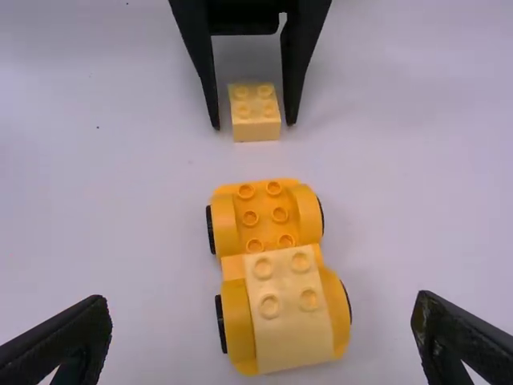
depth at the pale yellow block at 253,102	8 inches
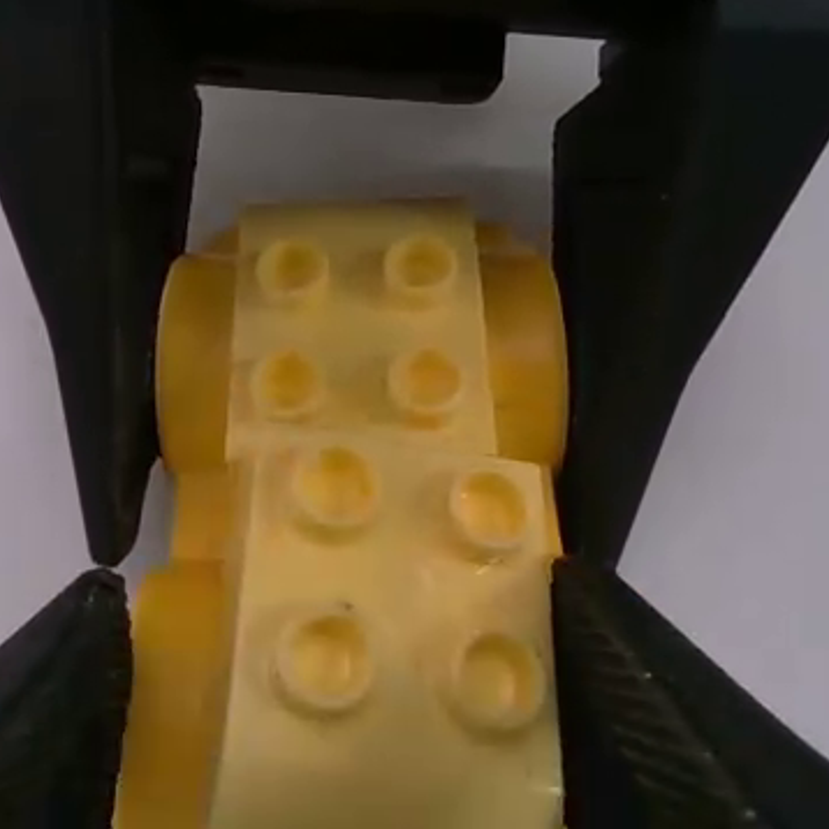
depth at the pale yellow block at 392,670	3 inches
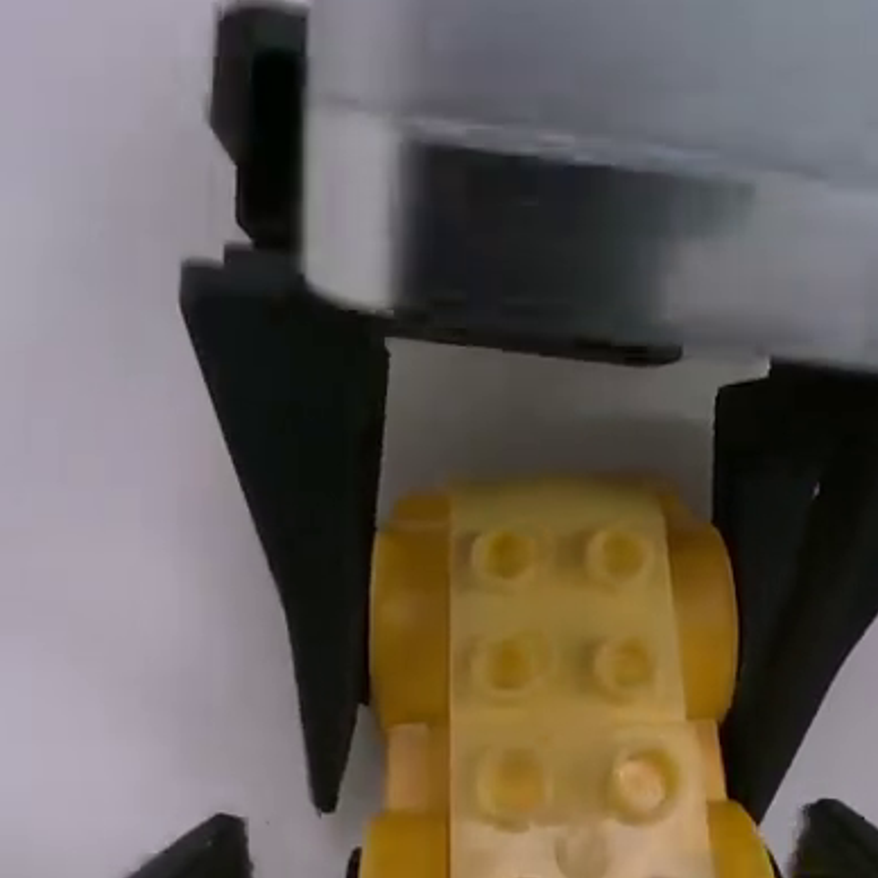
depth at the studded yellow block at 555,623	5 inches
